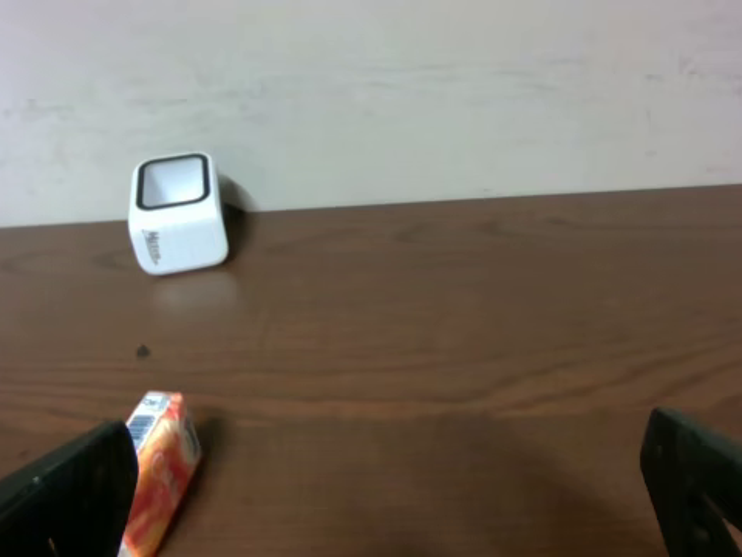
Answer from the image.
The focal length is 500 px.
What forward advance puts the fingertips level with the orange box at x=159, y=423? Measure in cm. About 12.9 centimeters
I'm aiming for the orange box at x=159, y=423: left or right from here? Left
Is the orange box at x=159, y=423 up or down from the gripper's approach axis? Down
